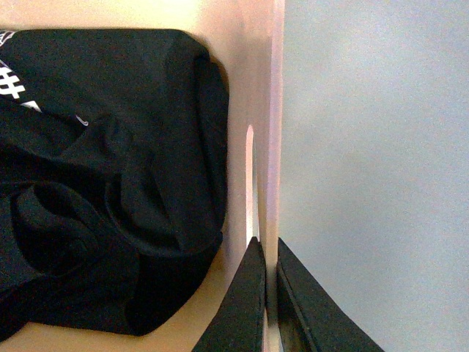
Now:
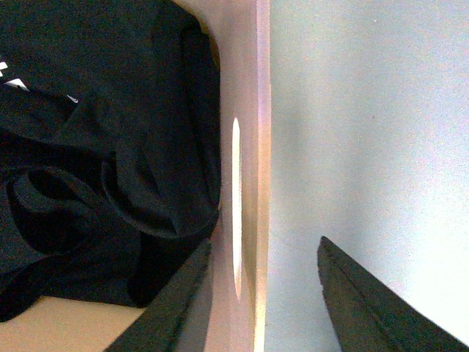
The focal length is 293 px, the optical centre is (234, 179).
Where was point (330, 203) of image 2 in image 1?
[321, 249]
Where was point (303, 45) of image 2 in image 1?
[287, 108]
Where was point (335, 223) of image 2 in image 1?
[327, 268]
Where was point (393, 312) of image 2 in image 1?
on the gripper
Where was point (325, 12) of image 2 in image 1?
[305, 80]
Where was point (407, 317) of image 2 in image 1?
on the gripper
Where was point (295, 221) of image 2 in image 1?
hidden
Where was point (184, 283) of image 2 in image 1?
on the gripper
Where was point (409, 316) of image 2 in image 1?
on the gripper
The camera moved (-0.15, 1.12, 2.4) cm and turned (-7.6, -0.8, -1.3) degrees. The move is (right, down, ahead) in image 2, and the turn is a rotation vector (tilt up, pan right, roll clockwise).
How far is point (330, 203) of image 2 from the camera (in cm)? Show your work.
Match in image 1: (321, 249)
Lens distortion: small
Corrected for the turn = (321, 249) rotated by (7.6, 0.8, 1.3) degrees = (322, 211)
Disparity in x = 322 - 330 = -8 px, too small to triangulate
Depth by eye ≈ 32.2 cm
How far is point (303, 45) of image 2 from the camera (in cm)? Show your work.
Match in image 1: (287, 108)
Lens distortion: small
Corrected for the turn = (287, 108) rotated by (7.6, 0.8, 1.3) degrees = (296, 66)
Disparity in y = 66 - 45 = 21 px
Pixels from centre = 66 - 179 = -113 px
Depth = (focal length × move down - pixels from centre × move ahead) / disparity = (293 × 1.12 - (-113) × 2.4) / 21 = (328.16 - (-271.2)) / 21 = 599.36 / 21 = 28.5 cm
